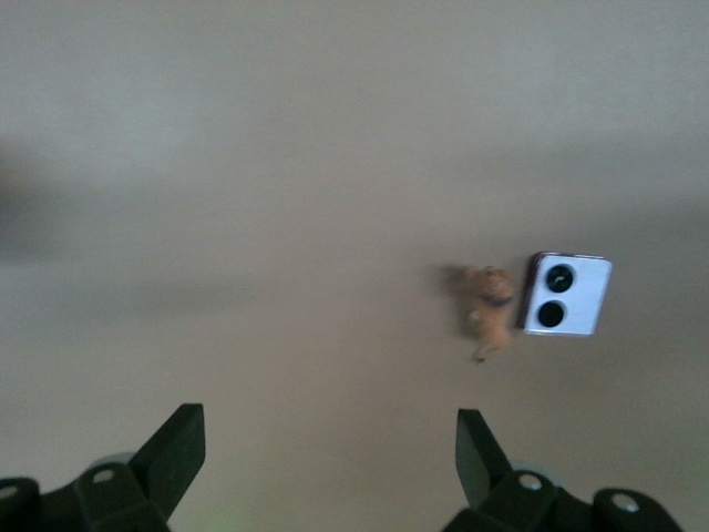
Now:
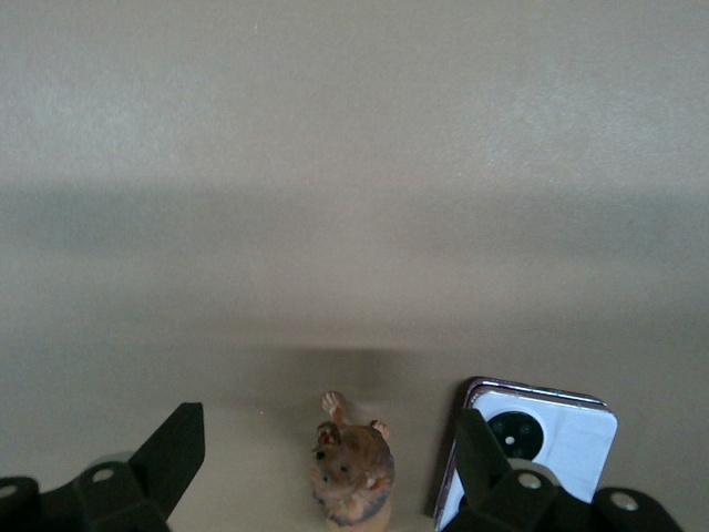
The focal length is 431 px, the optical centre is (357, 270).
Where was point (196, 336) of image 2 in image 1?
[403, 244]
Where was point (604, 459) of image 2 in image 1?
[605, 284]
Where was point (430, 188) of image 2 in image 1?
[515, 161]
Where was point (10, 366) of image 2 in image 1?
[309, 269]
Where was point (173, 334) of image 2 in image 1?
[391, 244]
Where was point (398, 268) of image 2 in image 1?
[501, 201]
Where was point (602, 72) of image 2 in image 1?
[594, 99]
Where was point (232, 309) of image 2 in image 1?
[421, 229]
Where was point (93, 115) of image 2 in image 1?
[356, 141]
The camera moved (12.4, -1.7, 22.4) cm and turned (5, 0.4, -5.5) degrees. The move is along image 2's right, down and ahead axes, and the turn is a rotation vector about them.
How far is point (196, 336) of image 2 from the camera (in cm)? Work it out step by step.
Same point in image 1: (403, 244)
Lens distortion: small
With the camera's turn undone = (403, 244) rotated by (-5, -0.4, 5.5) degrees = (400, 286)
Disparity in x = 400 - 196 = 204 px
Pixels from centre = 400 - 357 = 43 px
Depth = (focal length * move right - pixels from centre * move ahead) / disparity = (431 * 12.4 - 43 * 22.4) / 204 = (5344.4 - 963.2) / 204 = 4381.2 / 204 = 21.5 cm
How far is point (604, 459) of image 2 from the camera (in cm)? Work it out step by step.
Same point in image 1: (605, 284)
Lens distortion: small
With the camera's turn undone = (605, 284) rotated by (-5, -0.4, 5.5) degrees = (599, 345)
Disparity in y = 345 - 459 = -114 px
Pixels from centre = 345 - 270 = 75 px
Depth = (focal length * move down - pixels from centre * move ahead) / disparity = (431 * (-1.7) - 75 * 22.4) / (-114) = (-732.7 - 1680) / (-114) = -2412.7 / (-114) = 21.2 cm
